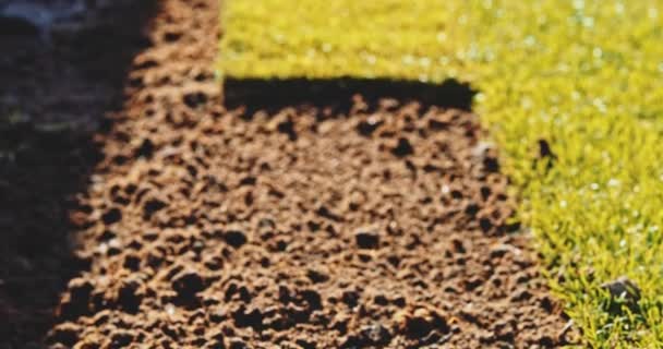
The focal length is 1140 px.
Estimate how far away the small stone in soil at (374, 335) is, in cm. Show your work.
Endpoints: (362, 334), (390, 334)
Real size: about 9.2 cm
Size in pixels = 390 - 362 = 28 px
Depth = focal length * real size / size in pixels = 1140 * 9.2 / 28 = 374.6 cm
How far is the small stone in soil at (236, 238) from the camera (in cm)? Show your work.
Endpoints: (224, 239), (246, 239)
Real size: about 8.6 cm
Size in pixels = 246 - 224 = 22 px
Depth = focal length * real size / size in pixels = 1140 * 8.6 / 22 = 445.6 cm
